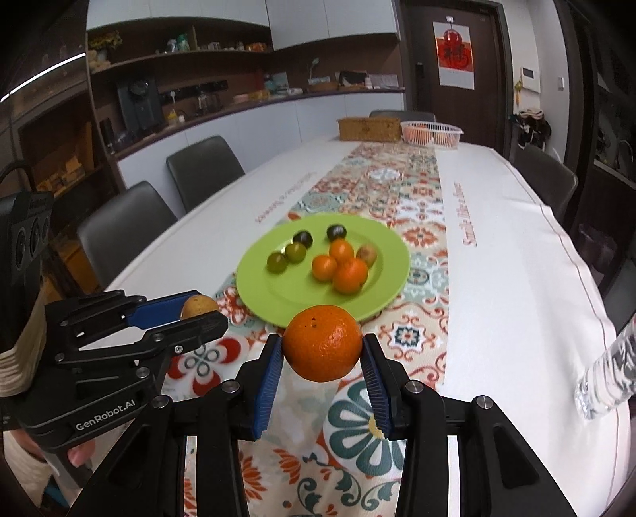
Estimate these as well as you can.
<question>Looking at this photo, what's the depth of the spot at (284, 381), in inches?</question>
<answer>8.3 inches</answer>
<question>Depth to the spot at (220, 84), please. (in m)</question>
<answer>1.377 metres</answer>
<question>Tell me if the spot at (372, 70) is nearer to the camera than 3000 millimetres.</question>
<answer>yes</answer>
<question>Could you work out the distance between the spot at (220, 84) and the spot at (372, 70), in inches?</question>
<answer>49.2 inches</answer>
